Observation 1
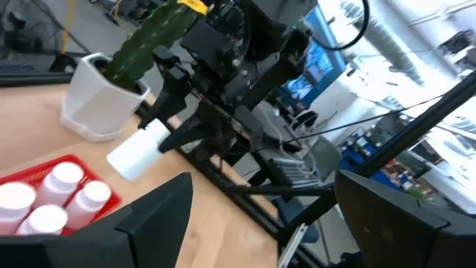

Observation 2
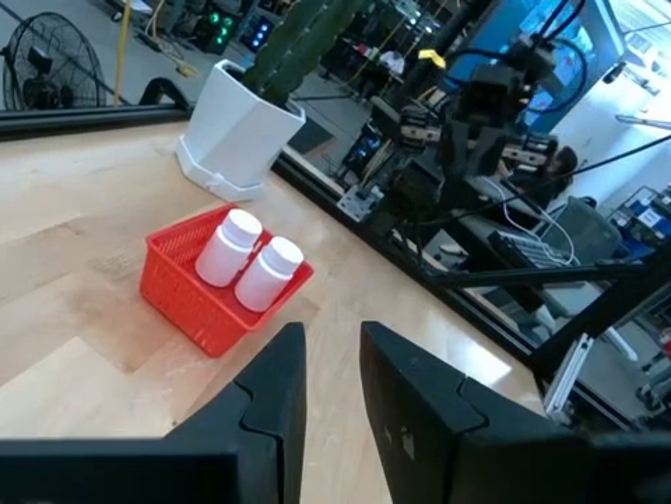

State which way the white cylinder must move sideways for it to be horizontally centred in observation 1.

right

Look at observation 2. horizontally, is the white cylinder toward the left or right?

left

